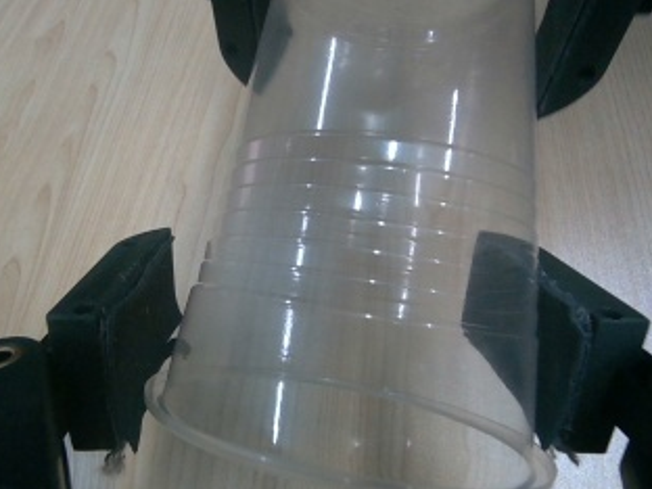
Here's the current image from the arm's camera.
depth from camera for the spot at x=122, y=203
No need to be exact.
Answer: 24 cm.
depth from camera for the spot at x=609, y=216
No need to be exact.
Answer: 20 cm.
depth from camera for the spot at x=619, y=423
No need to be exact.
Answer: 7 cm.
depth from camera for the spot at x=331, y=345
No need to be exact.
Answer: 7 cm.
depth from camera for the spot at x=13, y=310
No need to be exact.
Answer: 22 cm.
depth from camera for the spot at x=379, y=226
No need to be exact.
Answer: 7 cm.
